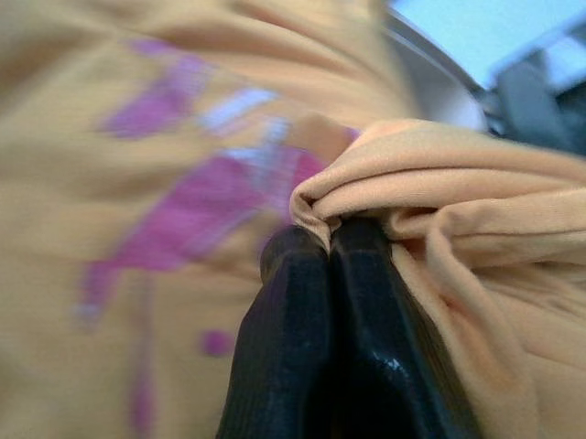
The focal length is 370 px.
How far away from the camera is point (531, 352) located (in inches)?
2.97

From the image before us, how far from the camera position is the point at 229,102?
117 millimetres

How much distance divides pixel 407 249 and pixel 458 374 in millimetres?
31

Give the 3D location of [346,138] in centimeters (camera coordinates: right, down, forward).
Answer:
(1.6, -2.3, 11.0)

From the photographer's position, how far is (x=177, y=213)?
0.331 ft

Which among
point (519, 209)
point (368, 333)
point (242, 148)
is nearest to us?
point (368, 333)

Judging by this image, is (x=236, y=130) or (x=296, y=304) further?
(x=236, y=130)

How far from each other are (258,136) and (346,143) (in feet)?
0.085

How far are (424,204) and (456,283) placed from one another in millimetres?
18

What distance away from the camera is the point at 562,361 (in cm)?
7.5

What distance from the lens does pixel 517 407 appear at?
2.42 inches

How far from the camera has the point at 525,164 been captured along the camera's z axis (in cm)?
8.1

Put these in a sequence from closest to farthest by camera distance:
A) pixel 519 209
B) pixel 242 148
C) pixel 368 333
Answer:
pixel 368 333, pixel 519 209, pixel 242 148

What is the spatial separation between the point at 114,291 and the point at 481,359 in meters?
0.084

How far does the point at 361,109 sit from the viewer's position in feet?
0.431

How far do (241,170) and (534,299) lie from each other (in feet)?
0.259

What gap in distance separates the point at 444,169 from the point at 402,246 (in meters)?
0.020

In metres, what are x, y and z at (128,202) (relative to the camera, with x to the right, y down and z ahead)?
(-0.045, -0.003, 0.101)

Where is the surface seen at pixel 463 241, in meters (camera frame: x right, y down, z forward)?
(0.037, 0.006, 0.080)

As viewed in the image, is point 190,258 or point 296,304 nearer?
point 296,304

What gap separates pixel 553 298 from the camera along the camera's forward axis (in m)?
0.084

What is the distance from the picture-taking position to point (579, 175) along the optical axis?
0.079 m

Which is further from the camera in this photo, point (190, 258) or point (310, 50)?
point (310, 50)
